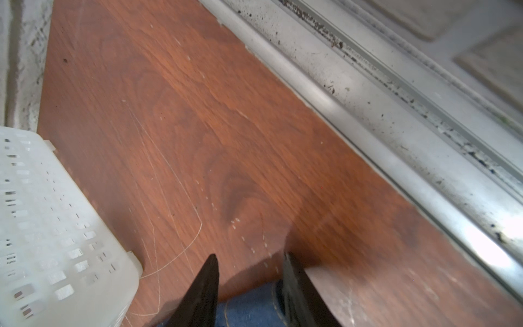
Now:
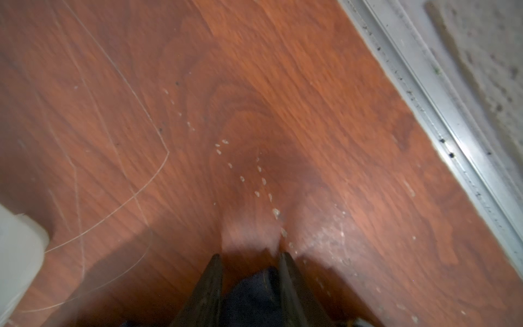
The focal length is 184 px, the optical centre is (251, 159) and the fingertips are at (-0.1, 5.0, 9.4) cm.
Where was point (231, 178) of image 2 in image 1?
[244, 249]
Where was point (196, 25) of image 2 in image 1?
[211, 139]
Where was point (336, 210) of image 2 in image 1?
[342, 295]
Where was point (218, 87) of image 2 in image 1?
[229, 179]
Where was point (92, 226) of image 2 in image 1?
[163, 267]
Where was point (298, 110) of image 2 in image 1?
[291, 199]
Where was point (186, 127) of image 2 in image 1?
[211, 206]
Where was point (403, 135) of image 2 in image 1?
[406, 229]
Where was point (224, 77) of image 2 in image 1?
[232, 172]
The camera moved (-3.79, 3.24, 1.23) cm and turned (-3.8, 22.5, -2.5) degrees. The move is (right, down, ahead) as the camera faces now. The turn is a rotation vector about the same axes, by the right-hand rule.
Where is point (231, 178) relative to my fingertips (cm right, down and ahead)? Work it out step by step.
In image 1: (244, 249)
Lens distortion: small
Without the rotation = (244, 249) rotated by (3.8, -22.5, 2.5) degrees = (164, 240)
Shift in x = 164 - 231 = -67 px
Pixels from centre = 164 - 251 = -87 px
Depth = (focal length * move right - pixels from centre * move ahead) / shift = (184 * (-3.79) - (-87) * 1.23) / (-67) = (-697.36 - (-107.01)) / (-67) = -590.35 / (-67) = 8.8 cm
Right of the camera = (x - centre x) * depth / focal length = (231 - 251) * 8.8 / 184 = -1.0 cm
Down from the camera = (y - centre y) * depth / focal length = (178 - 159) * 8.8 / 184 = 0.9 cm
Offset = (right, down, depth) - fingertips = (-1.0, 0.9, 8.8) - (-0.1, 5.0, 9.4) = (-0.9, -4.1, -0.6) cm
Is that point where the fingertips would close? no
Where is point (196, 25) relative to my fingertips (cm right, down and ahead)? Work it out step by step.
In image 1: (211, 139)
Lens distortion: small
Without the rotation = (211, 139) rotated by (3.8, -22.5, 2.5) degrees = (124, 117)
Shift in y = 117 - 25 = 92 px
Pixels from centre = 117 - 159 = -42 px
Depth = (focal length * move down - pixels from centre * move ahead) / shift = (184 * 3.24 - (-42) * 1.23) / 92 = (596.16 - (-51.66)) / 92 = 647.82 / 92 = 7.0 cm
Right of the camera ~ -2.1 cm
Down from the camera ~ -4.8 cm
Offset = (right, down, depth) - fingertips = (-2.1, -4.8, 7.0) - (-0.1, 5.0, 9.4) = (-2.0, -9.8, -2.4) cm
Is that point where the fingertips would close? no
